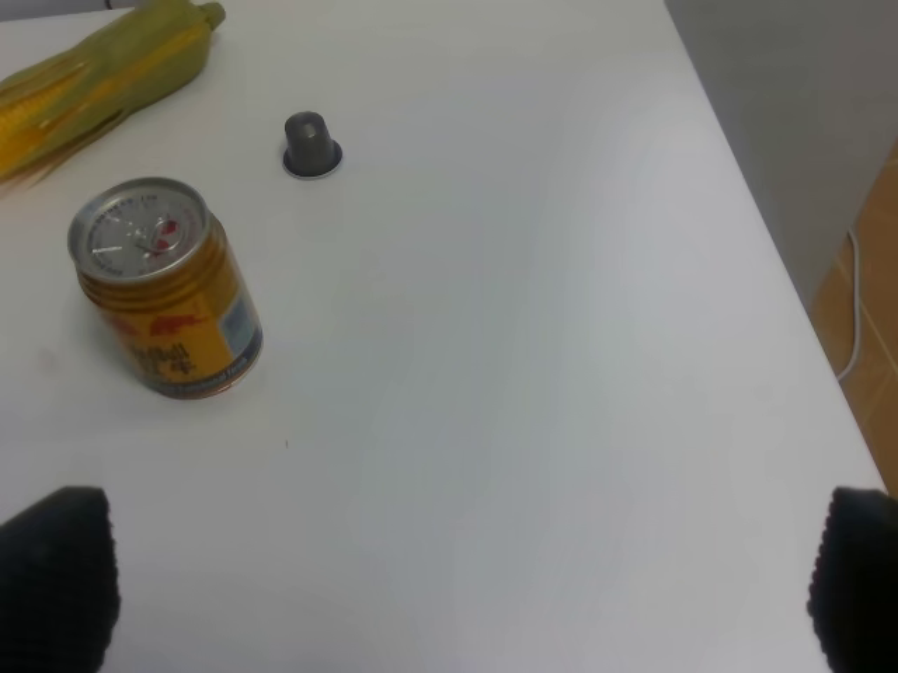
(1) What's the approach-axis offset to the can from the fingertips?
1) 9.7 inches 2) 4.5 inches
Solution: 1
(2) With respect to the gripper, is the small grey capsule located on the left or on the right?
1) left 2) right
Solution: 1
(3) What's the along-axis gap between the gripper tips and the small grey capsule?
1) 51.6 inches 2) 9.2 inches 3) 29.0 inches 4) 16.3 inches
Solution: 4
